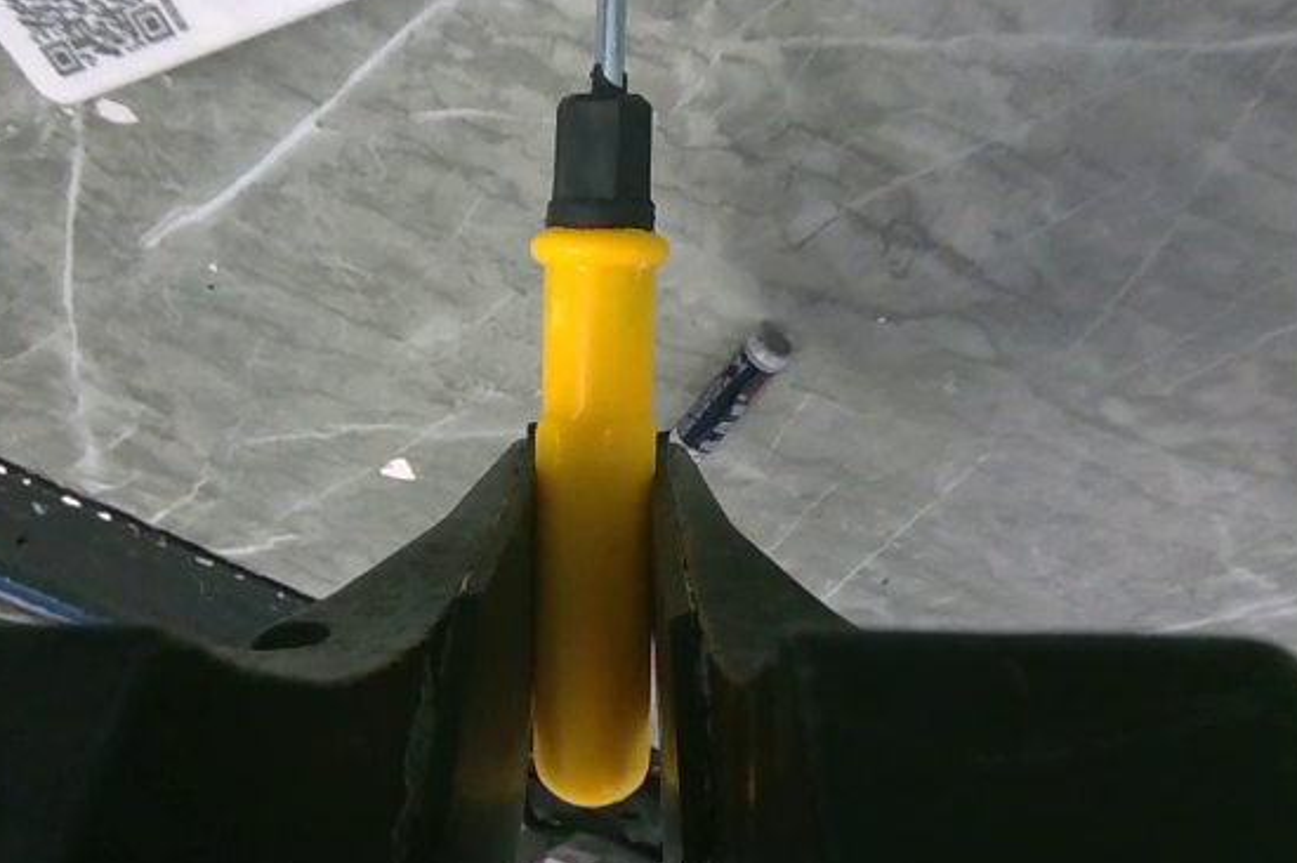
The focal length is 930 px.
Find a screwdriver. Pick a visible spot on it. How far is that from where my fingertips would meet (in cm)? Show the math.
Where the fingertips would meet: pixel (597, 462), depth ≈ 14.9 cm
Screwdriver: pixel (600, 246), depth ≈ 11.3 cm
Ahead = object depth - fingertip depth = 11.3 - 14.9 = -3.6 cm
Right of the fingertips ≈ 0.2 cm
Down from the fingertips ≈ -3.1 cm
Distance = sqrt(ahead^2 + right^2 + down^2) = sqrt((-3.6)^2 + 0.2^2 + (-3.1)^2) = 4.8 cm
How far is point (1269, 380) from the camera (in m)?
0.188
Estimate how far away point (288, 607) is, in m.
0.287
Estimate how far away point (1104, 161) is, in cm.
16.4
